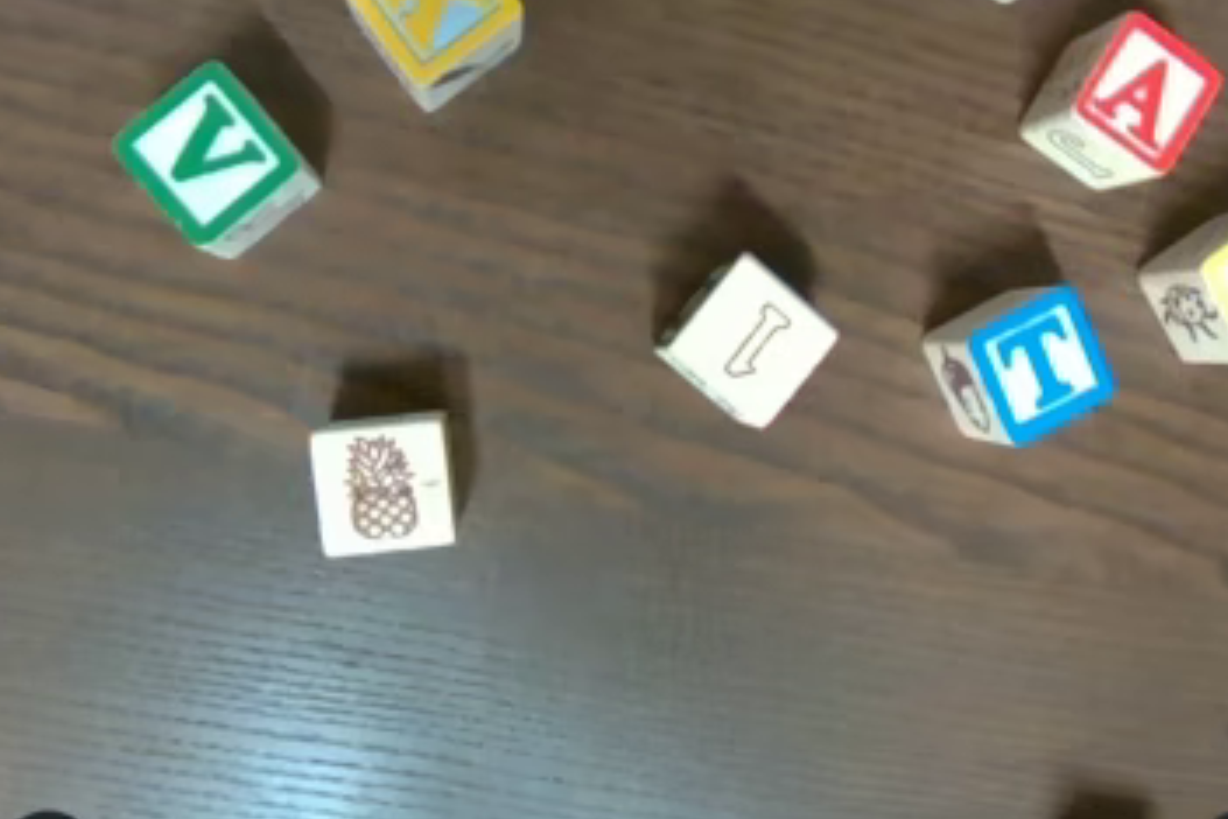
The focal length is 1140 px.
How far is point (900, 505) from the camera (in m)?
0.31
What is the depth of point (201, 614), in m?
0.29
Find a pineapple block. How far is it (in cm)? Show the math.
Position in the image: (386, 453)
Edges: (318, 491), (450, 478)
Size in pixels = sqrt((450 - 318)^2 + (491 - 478)^2) = 133 px
Real size ≈ 3.0 cm
Depth = focal length * real size / size in pixels = 1140 * 3.0 / 133 = 25.7 cm
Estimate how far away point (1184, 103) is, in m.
0.27
